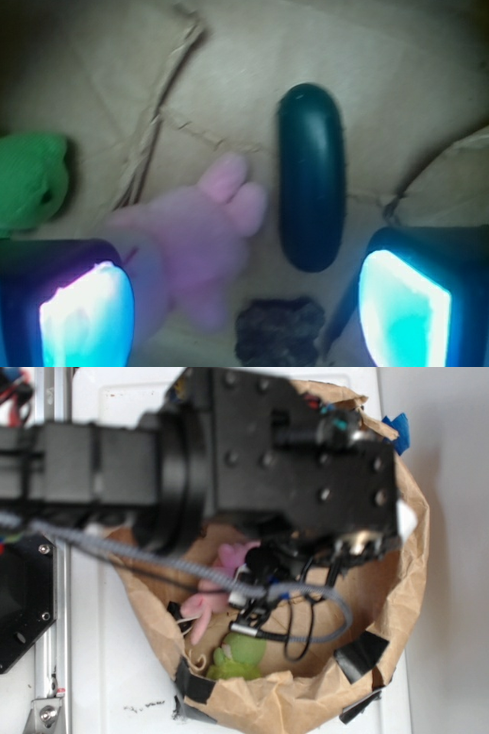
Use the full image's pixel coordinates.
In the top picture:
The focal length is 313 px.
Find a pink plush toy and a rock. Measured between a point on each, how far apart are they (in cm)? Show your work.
Pink plush toy: pixel (192, 249), depth ≈ 10.2 cm
Rock: pixel (279, 332), depth ≈ 12.3 cm
Offset across the image ≈ 5.2 cm
Depth offset = 12.3 − 10.2 = 2.1 cm
Distance = √(offset across the image² + depth offset²) = √(5.2² + 2.1²) = 5.6 cm
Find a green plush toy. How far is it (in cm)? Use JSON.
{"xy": [3, 184], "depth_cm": 10.3}
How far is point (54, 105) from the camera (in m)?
0.132
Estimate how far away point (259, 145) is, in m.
0.133
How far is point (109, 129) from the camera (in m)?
0.132
